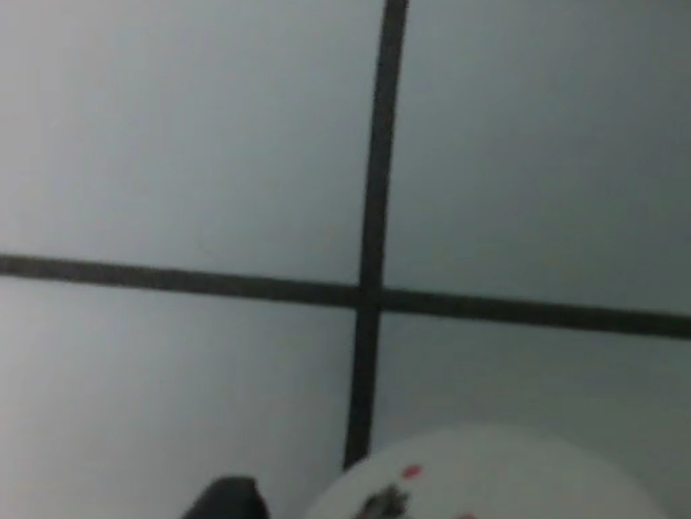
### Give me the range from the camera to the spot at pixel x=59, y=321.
Approximately 13.5 cm.

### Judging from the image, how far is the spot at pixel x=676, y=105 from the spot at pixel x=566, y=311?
Approximately 2.5 cm.

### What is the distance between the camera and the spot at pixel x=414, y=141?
Approximately 13.1 cm.

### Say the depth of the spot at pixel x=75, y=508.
Approximately 13.3 cm.

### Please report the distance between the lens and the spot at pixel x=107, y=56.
Approximately 13.7 cm.

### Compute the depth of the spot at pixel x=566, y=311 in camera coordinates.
Approximately 12.6 cm.

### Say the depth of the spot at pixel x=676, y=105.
Approximately 12.6 cm.

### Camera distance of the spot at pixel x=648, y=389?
Approximately 12.4 cm.

